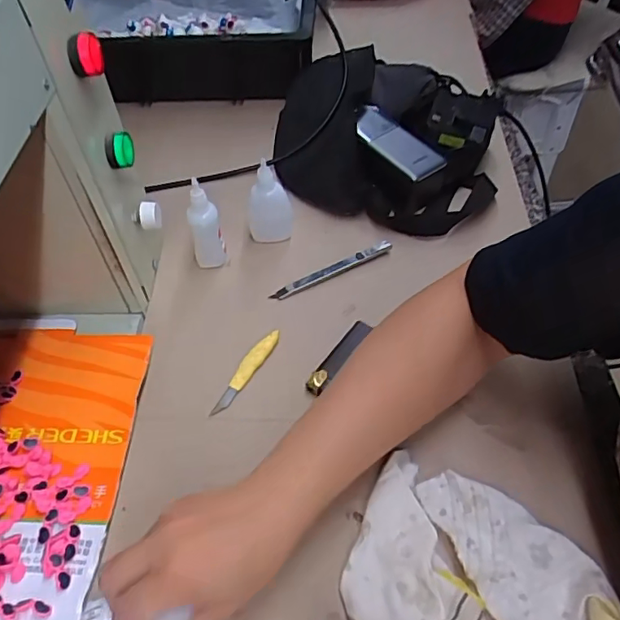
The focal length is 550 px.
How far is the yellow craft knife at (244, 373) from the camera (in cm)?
46.5
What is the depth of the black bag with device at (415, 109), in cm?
64.3
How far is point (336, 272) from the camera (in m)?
0.530
